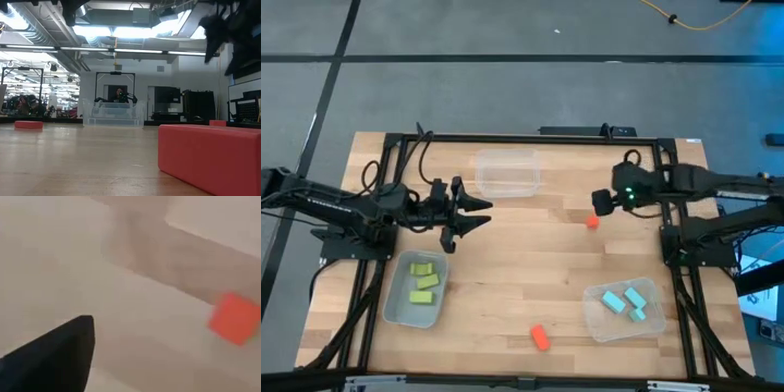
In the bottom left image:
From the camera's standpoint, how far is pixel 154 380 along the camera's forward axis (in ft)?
0.93

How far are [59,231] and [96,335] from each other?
108 millimetres

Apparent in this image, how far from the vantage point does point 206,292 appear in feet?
0.87

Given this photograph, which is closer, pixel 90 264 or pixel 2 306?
pixel 90 264

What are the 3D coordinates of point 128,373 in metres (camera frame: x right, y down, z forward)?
(-0.001, 0.069, 0.296)

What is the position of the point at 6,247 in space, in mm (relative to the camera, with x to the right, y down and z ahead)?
(-130, -50, 361)

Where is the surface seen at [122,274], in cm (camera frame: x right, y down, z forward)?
(-0.6, -1.8, 29.9)

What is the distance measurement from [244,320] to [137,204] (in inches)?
5.40

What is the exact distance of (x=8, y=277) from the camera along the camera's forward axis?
35.9cm

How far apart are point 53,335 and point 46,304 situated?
0.835 feet

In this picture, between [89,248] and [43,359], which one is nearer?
[43,359]

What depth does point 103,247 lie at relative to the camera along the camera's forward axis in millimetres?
308

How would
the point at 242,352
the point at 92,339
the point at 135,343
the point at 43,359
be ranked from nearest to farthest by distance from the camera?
the point at 43,359 → the point at 92,339 → the point at 242,352 → the point at 135,343

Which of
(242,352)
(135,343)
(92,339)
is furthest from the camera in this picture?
(135,343)

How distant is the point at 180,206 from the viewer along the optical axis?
0.900 ft

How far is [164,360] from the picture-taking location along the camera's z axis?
281 mm

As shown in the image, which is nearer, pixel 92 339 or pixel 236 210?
pixel 92 339

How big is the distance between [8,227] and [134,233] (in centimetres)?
14.9

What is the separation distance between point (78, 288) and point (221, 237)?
5.60 inches

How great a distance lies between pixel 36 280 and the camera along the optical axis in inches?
13.48

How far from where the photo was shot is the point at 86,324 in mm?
104

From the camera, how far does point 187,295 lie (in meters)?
0.27

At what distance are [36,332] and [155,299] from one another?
0.432 ft
